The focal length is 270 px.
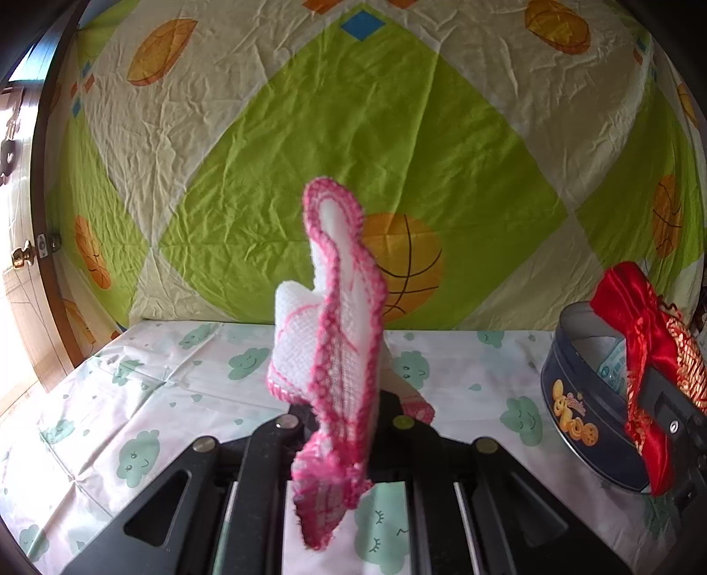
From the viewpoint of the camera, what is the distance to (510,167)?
0.222m

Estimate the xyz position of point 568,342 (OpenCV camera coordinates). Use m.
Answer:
(0.201, 0.036, 0.180)

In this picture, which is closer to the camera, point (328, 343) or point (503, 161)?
point (328, 343)

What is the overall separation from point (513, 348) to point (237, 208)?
37.4 cm

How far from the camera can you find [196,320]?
0.398 m

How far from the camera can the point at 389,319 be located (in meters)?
0.350

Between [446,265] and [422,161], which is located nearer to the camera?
[422,161]

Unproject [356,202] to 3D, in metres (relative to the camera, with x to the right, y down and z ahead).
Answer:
(0.004, -0.034, 0.087)

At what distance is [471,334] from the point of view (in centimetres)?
32.8

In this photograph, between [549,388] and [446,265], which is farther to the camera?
[446,265]

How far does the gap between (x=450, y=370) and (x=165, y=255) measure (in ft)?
1.322

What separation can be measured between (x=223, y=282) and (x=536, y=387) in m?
0.397

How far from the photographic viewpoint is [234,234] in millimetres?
294

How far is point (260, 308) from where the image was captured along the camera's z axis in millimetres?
350

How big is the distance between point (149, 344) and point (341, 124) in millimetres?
408

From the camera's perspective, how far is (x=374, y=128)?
0.227 metres

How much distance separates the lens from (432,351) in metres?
0.310
